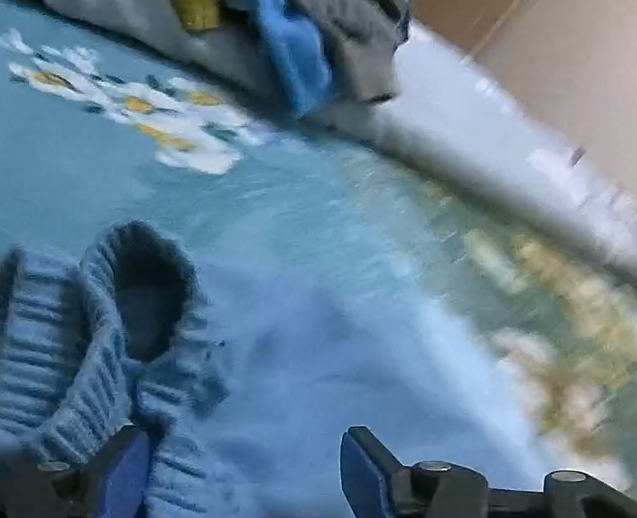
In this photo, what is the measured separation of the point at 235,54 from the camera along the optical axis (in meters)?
0.51

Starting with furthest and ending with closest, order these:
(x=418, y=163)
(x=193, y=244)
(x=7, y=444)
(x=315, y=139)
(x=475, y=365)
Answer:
1. (x=418, y=163)
2. (x=315, y=139)
3. (x=475, y=365)
4. (x=193, y=244)
5. (x=7, y=444)

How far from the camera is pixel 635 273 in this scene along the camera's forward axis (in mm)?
1047

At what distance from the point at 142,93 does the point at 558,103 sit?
2.75 metres

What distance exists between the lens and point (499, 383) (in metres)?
0.43

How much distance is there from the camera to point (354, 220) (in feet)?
1.57

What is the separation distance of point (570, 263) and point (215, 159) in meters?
0.64

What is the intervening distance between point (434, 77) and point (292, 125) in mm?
517

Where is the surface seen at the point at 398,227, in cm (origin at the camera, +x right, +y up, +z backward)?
(6.9, 2.7, -52.6)

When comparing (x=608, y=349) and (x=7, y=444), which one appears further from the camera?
(x=608, y=349)

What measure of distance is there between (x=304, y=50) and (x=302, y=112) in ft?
0.18

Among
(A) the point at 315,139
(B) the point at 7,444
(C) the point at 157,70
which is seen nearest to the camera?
(B) the point at 7,444

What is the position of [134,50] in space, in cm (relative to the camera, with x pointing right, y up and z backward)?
(-14.8, 17.4, -47.3)

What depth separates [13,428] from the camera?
5.59 inches

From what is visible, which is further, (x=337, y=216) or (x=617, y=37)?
(x=617, y=37)

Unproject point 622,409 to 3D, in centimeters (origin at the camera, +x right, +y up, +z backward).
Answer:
(31.5, -14.9, -56.6)

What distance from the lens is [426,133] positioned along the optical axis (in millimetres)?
666

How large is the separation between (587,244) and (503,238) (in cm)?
28.0

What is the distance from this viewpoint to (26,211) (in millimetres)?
265

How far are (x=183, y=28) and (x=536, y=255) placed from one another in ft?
1.69

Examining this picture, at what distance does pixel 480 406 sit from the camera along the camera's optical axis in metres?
0.39

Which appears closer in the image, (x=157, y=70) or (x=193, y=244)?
(x=193, y=244)

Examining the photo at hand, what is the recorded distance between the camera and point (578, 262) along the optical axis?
0.92 m
